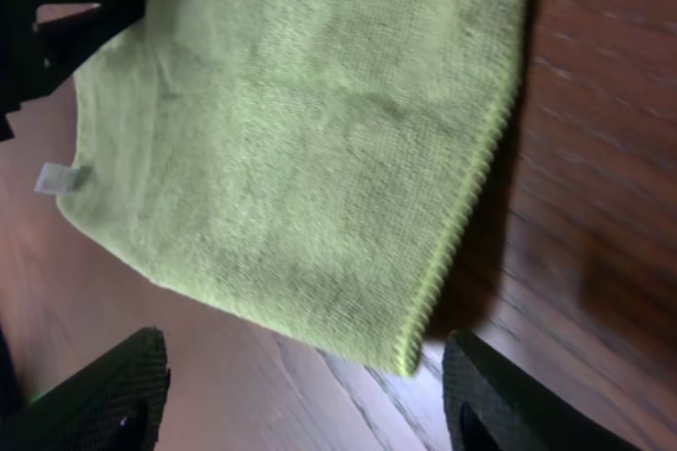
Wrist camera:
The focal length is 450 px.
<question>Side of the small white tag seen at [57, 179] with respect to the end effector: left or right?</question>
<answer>Left.</answer>
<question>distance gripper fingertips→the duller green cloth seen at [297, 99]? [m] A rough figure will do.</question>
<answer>Approx. 0.10 metres.</answer>
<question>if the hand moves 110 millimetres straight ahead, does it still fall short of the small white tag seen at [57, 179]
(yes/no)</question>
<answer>Yes.</answer>
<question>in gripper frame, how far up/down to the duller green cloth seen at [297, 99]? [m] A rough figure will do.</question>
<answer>0.04 metres up.</answer>
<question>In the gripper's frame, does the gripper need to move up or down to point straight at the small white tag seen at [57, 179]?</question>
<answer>Down.</answer>
